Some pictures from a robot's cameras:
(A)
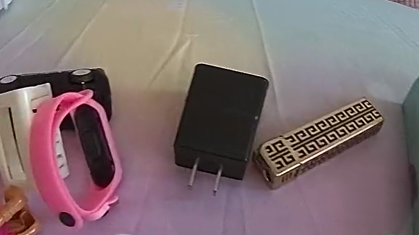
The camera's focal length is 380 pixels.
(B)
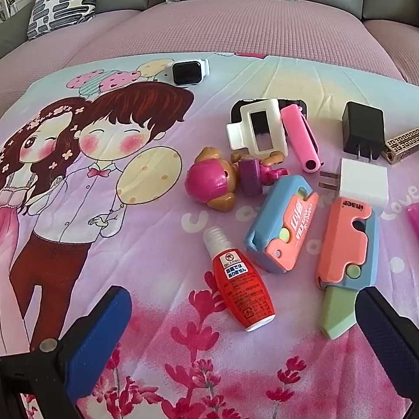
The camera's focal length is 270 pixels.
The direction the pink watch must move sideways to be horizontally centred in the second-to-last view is right.
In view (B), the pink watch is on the right.
